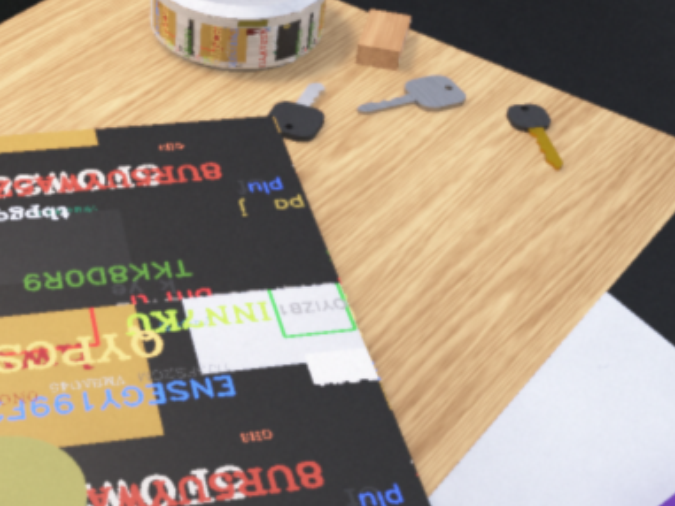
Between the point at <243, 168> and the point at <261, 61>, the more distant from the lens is the point at <261, 61>.
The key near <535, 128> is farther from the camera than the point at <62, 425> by 0.20 m.
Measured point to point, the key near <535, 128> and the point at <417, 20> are 1.32 m apart.
